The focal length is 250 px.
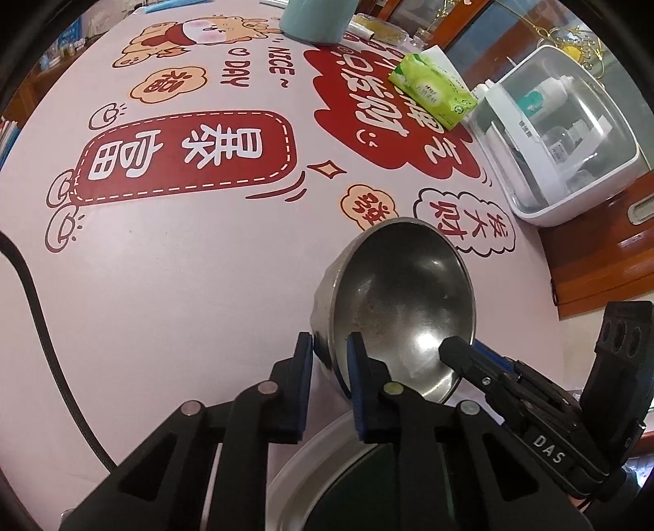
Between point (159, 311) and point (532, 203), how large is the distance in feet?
1.545

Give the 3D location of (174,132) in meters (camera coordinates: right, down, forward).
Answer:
(-0.133, -0.127, 0.164)

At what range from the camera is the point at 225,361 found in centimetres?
14.0

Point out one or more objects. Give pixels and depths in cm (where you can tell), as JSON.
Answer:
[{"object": "green tissue pack", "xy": [431, 92], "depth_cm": 27.4}, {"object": "white lidded box", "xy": [564, 135]}, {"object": "steel bowl", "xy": [405, 302], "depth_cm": 15.5}, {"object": "black cable", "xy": [49, 343]}, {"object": "pink tablecloth", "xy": [184, 266], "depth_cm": 14.5}]

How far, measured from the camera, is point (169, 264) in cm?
14.2

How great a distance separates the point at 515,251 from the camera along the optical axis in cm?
29.5

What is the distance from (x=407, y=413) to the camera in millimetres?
65

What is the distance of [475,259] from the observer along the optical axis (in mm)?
248

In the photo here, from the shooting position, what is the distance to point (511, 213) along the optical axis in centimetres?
32.2

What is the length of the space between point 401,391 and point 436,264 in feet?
0.335

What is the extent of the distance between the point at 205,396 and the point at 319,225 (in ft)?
0.471

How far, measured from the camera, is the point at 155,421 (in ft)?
0.367

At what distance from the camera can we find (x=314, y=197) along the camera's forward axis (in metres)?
0.193

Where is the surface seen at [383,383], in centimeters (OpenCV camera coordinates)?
(2.0, 3.8, 8.2)

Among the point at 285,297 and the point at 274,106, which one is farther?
the point at 274,106

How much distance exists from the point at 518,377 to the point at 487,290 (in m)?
0.132

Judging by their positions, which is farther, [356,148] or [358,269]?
[356,148]

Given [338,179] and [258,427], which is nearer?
[258,427]
